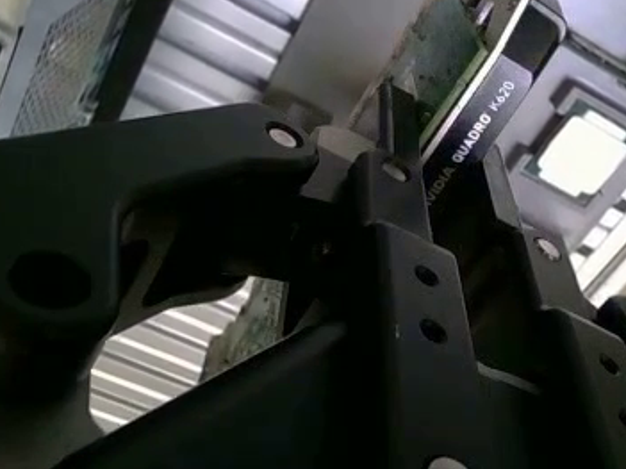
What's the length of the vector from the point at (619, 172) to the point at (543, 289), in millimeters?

333mm

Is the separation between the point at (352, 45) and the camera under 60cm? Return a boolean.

true

